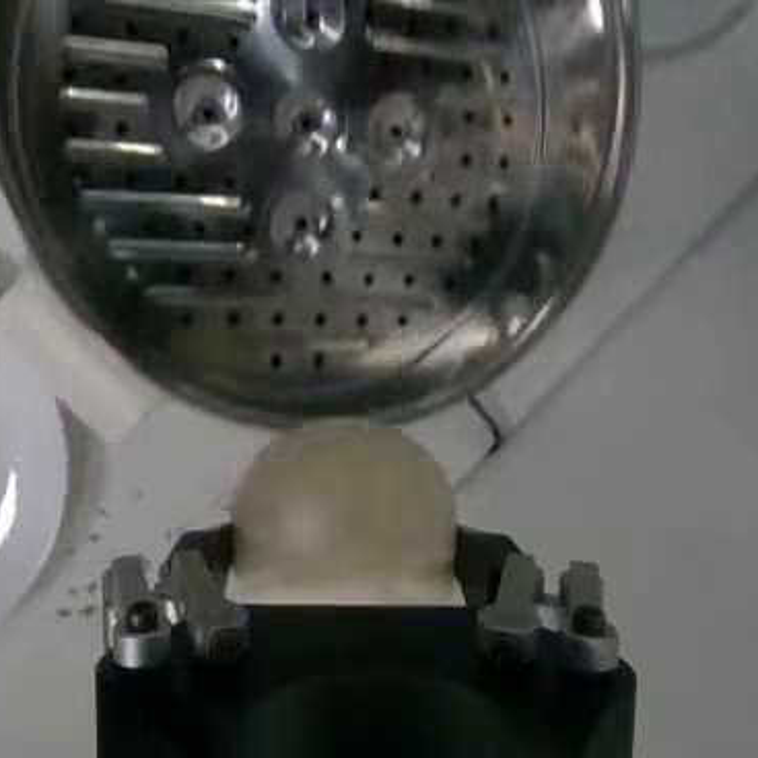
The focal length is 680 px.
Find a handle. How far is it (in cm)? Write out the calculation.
Location: (99, 386)
Endpoints: (7, 293), (137, 422)
Size in pixels = sqrt((137 - 7)^2 + (422 - 293)^2) = 183 px
Physical size: about 9.2 cm
Depth = focal length * physical size / size in pixels = 680 * 9.2 / 183 = 34.2 cm
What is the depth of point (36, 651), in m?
0.528
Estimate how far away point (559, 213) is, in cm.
35.1
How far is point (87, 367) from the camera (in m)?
0.351
